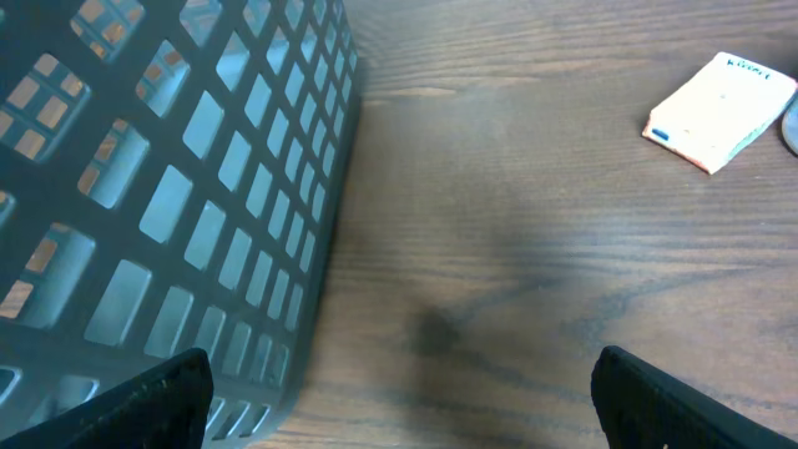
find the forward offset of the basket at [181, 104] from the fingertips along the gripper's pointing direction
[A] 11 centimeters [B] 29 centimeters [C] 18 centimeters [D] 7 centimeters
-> [D]
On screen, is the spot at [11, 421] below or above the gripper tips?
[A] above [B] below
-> [B]
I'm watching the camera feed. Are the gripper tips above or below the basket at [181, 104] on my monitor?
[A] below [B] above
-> [A]
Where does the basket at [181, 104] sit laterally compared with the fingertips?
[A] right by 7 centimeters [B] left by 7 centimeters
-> [B]
